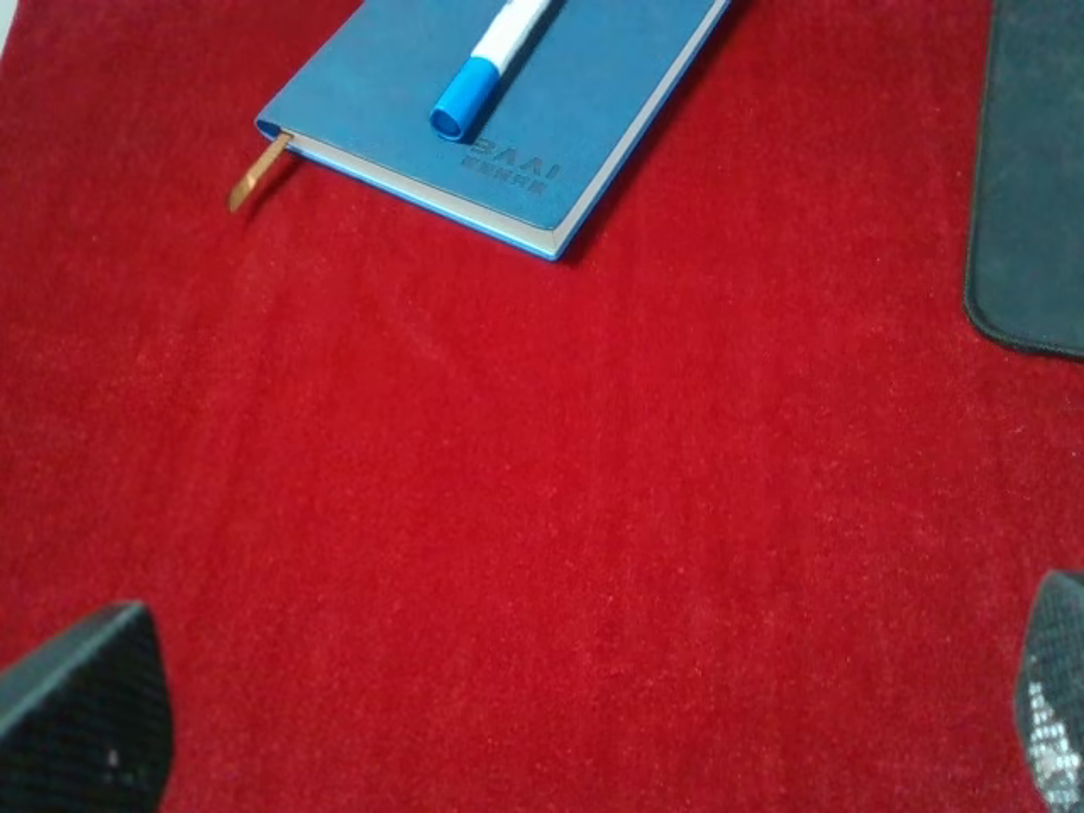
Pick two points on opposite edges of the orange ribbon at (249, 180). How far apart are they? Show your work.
Physical size: about 4.3 cm
Opposite edges: (229, 206), (287, 134)
Size in pixels = sqrt((287 - 229)^2 + (206 - 134)^2) = 92 px
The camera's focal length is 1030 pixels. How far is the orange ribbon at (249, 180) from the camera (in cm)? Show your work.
Distance from the camera = focal length * physical size / size in pixels = 1030 * 4.3 / 92 = 48.1 cm
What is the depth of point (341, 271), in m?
0.463
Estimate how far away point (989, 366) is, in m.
0.415
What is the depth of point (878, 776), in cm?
32.5
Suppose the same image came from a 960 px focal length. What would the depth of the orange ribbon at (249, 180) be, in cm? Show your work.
Distance from the camera = focal length * physical size / size in pixels = 960 * 4.3 / 92 = 44.9 cm
